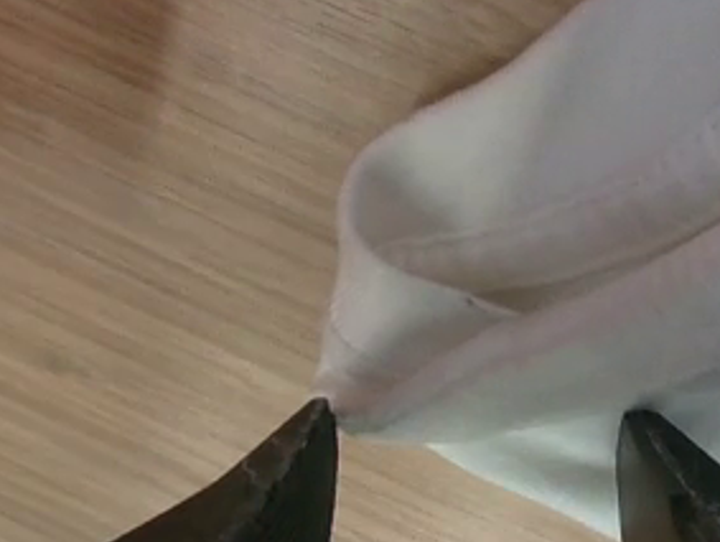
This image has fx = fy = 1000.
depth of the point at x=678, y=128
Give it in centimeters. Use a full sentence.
The point at x=678, y=128 is at a depth of 12.2 cm.
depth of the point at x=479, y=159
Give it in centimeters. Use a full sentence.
The point at x=479, y=159 is at a depth of 13.3 cm.
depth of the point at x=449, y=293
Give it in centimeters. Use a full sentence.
The point at x=449, y=293 is at a depth of 14.2 cm.
